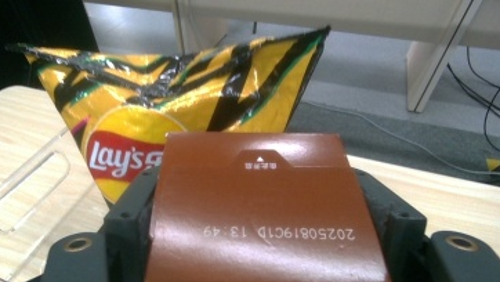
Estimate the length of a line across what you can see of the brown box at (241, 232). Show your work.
Real size ≈ 5.5 cm
Edges: (151, 232), (375, 232)
Apparent size = 375 - 151 = 224 px
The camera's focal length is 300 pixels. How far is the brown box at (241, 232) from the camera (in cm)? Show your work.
Depth = focal length × real size / apparent size = 300 × 5.5 / 224 = 7.4 cm
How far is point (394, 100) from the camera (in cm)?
151.8
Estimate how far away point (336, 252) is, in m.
0.070
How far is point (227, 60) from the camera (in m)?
0.137
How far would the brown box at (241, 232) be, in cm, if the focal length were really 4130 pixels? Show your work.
Depth = focal length × real size / apparent size = 4130 × 5.5 / 224 = 101.4 cm
